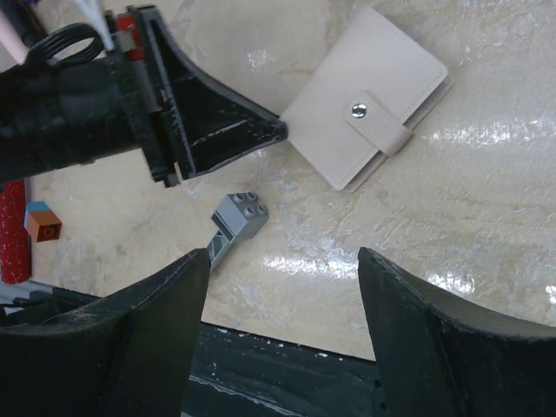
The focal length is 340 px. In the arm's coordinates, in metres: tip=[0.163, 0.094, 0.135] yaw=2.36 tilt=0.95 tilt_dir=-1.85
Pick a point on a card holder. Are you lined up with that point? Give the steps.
Card holder: at (377, 82)
Going straight down, the gripper lands at: (377, 226)
Offset right in the image ~ 0.007 m
Offset up in the image ~ 0.097 m
Image right, in the arm's axes = (cos(yaw), sin(yaw)) = (cos(2.36), sin(2.36)) = (-0.710, 0.704)
Image up, in the arm's axes = (-sin(yaw), cos(yaw)) = (-0.704, -0.710)
Move = offset right * image right + offset up * image up = 0.007 * (-0.710, 0.704) + 0.097 * (-0.704, -0.710) = (-0.073, -0.064) m
New position = tip + move = (0.163, 0.094) + (-0.073, -0.064) = (0.090, 0.030) m
Length of the move = sqrt((-0.073)**2 + (-0.064)**2) = 0.097 m
Lined up (within 0.02 m)? 0.097 >= 0.02, so no
